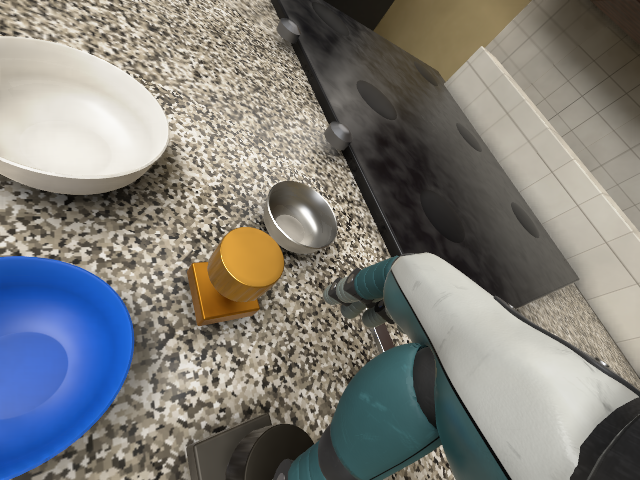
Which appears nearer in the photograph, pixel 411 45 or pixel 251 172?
pixel 251 172

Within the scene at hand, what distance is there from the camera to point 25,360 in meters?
0.189

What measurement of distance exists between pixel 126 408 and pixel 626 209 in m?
2.086

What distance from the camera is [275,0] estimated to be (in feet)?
2.257

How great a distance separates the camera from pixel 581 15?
5.317 ft

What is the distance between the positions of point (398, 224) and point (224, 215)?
0.270 meters

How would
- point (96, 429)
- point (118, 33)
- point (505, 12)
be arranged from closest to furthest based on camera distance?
1. point (96, 429)
2. point (118, 33)
3. point (505, 12)

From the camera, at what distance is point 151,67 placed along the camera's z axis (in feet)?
1.264

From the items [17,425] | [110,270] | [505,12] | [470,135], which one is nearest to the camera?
[17,425]

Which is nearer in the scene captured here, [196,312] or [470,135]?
[196,312]

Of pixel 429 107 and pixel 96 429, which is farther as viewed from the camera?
pixel 429 107

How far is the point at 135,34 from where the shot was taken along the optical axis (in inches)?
15.71

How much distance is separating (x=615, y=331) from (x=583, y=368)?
1077 mm

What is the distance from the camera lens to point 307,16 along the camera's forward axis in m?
0.726

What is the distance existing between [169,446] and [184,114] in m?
0.340

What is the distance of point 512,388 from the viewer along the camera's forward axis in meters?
0.066

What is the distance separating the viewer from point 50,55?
0.852ft

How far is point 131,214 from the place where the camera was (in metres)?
0.278

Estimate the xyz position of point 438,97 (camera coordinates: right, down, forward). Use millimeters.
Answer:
(391, -470, 1032)

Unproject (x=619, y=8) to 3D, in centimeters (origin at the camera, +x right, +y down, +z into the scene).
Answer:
(124.0, -95.8, 129.4)

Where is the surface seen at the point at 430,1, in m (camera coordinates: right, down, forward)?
(0.808, -1.745, 2.287)

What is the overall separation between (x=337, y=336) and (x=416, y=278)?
0.239 meters

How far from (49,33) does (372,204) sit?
0.431 m
